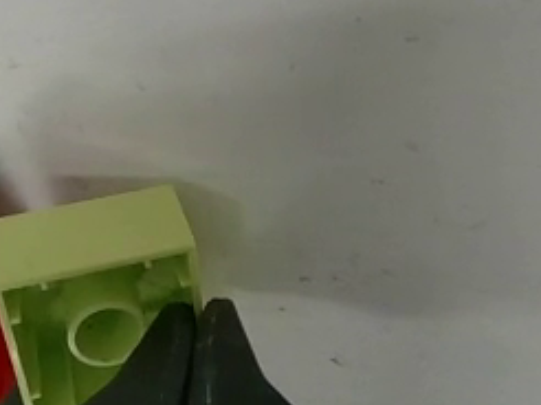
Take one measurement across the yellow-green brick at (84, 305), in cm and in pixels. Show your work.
Real size ~ 3.2 cm
Edge pixels: (2, 328), (198, 275)
Apparent size = sqrt((198 - 2)**2 + (328 - 275)**2) = 203 px
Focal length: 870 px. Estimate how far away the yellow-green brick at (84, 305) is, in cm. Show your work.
Distance = focal length * real size / apparent size = 870 * 3.2 / 203 = 13.7 cm
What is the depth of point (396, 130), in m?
0.132
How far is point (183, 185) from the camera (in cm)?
15.3
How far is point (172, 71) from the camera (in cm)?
14.3
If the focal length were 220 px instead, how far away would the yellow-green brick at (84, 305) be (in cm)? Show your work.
Distance = focal length * real size / apparent size = 220 * 3.2 / 203 = 3.5 cm
